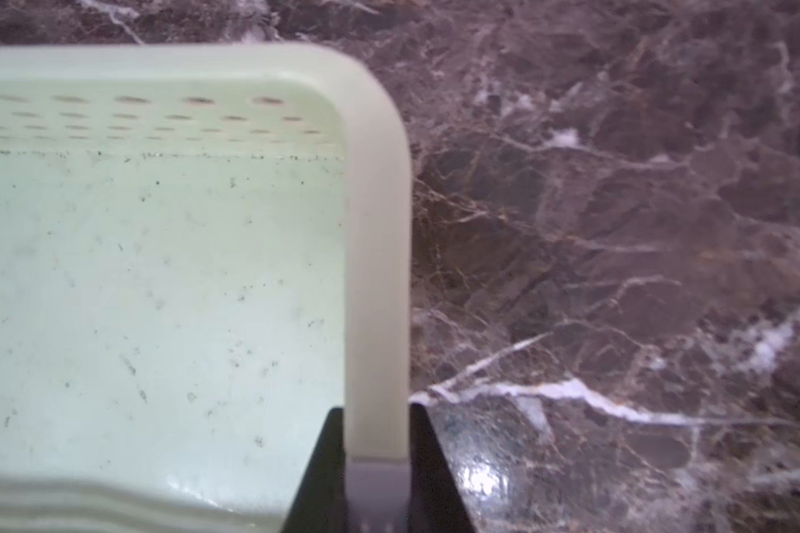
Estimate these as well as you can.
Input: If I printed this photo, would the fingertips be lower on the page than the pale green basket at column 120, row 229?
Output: Yes.
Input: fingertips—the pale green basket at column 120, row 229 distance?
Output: 12.9cm.
